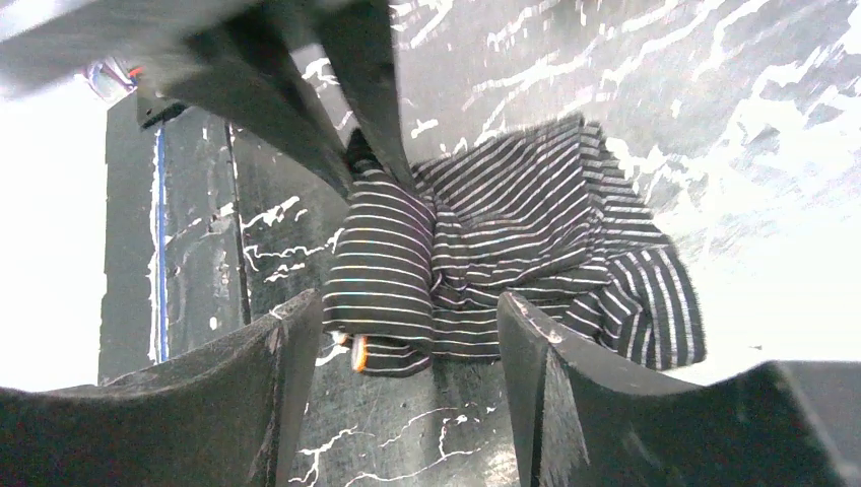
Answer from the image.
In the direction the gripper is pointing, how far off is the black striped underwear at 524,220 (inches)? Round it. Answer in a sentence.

The approach-axis offset between the TCP and the black striped underwear at 524,220 is 2 inches.

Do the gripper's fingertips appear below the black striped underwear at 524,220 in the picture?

Yes.

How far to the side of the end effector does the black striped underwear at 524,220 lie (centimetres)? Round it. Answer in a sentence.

The lateral shift required before the jaws line up with the black striped underwear at 524,220 is 5 centimetres right.

